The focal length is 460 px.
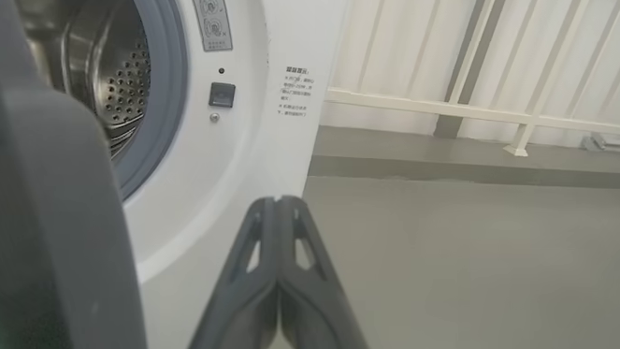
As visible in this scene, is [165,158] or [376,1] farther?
[376,1]

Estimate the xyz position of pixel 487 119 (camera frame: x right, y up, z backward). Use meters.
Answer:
(0.612, 0.189, -1.598)

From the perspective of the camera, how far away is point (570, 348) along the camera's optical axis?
36.18 inches

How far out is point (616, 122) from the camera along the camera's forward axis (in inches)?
73.06

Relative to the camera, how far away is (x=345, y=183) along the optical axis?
4.439 ft

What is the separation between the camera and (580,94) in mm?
1688

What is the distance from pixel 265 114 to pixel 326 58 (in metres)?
0.074

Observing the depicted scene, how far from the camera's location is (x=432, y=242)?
1160mm

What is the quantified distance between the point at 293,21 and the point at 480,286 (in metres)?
0.845

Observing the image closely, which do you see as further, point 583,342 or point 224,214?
point 583,342

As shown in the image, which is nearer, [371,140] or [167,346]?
[167,346]

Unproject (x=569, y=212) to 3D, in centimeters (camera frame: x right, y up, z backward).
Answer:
(82.3, -12.0, -150.2)

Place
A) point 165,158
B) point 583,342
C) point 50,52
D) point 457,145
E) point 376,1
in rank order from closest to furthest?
point 165,158 < point 50,52 < point 583,342 < point 376,1 < point 457,145

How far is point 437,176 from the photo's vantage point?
4.952 feet

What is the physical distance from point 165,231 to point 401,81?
116.7 cm

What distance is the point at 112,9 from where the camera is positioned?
0.612 m

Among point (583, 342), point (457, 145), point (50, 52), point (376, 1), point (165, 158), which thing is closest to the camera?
point (165, 158)

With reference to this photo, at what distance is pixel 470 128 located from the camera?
1.749 meters

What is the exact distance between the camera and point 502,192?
5.071ft

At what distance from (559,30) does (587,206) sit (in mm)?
595

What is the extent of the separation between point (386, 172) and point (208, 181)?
3.493 ft

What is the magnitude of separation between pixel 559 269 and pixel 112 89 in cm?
109.7

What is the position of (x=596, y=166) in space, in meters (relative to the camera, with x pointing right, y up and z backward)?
(1.081, 0.032, -1.775)
